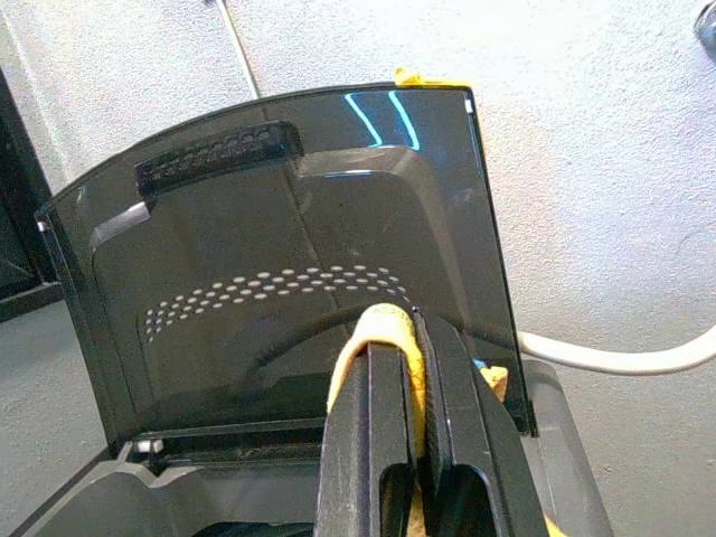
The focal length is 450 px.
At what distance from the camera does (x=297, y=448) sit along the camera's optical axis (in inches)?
16.82

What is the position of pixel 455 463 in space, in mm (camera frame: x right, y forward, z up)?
(14, 66, -29)

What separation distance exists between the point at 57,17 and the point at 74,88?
8.7 centimetres

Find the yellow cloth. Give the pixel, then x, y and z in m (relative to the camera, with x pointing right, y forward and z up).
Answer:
(385,337), at (0.005, 0.085, -0.014)

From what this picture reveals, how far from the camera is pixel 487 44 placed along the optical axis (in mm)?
466

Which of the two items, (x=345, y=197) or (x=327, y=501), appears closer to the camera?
(x=327, y=501)

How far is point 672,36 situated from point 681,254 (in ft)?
0.707

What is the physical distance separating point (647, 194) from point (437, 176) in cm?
27.4

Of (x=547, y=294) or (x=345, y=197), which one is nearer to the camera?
(x=345, y=197)

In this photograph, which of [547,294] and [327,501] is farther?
[547,294]

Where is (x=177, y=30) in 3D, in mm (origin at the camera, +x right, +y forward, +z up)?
(-220, 545, 281)

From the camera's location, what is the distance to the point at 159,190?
1.319 feet

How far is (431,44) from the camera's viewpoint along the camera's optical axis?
478mm

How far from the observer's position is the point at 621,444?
1.763ft

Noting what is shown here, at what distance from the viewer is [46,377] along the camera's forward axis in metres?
0.656

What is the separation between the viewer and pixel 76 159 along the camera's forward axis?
2.033 ft

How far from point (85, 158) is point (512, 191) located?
0.560 metres

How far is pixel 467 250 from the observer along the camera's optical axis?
0.346m
